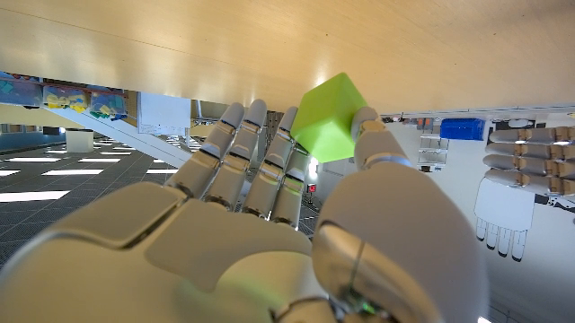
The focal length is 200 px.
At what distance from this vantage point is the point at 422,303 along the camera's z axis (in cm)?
5.3

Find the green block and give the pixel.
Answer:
[328, 117]
